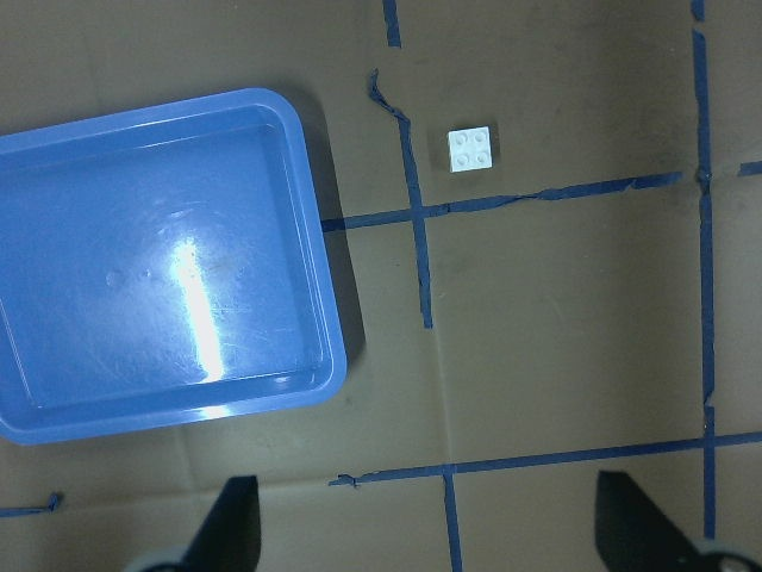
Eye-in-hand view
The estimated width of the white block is 3.2cm.
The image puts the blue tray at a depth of 49.2cm.
